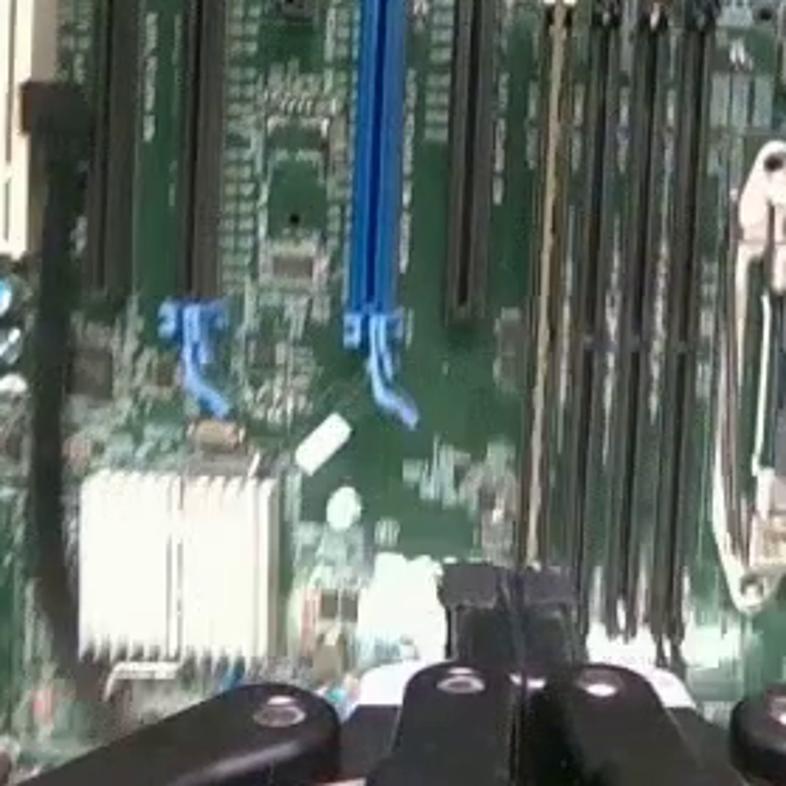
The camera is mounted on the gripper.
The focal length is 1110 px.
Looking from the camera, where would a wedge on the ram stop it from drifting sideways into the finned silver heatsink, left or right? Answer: left
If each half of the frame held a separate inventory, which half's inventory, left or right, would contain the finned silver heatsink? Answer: left
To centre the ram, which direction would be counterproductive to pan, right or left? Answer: left
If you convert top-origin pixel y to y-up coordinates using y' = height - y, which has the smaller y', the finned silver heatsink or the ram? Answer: the finned silver heatsink
